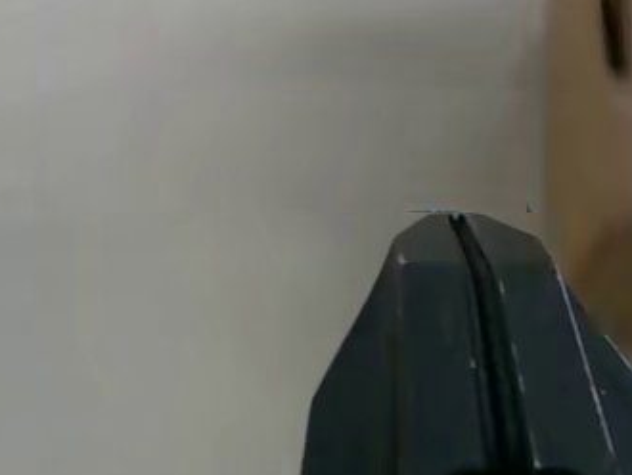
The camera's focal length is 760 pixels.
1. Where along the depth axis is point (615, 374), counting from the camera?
Roughly 6.2 centimeters.
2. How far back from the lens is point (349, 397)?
Roughly 6.4 centimeters.
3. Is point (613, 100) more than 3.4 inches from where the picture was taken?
Yes.
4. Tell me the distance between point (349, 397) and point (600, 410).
Roughly 2.0 centimeters.
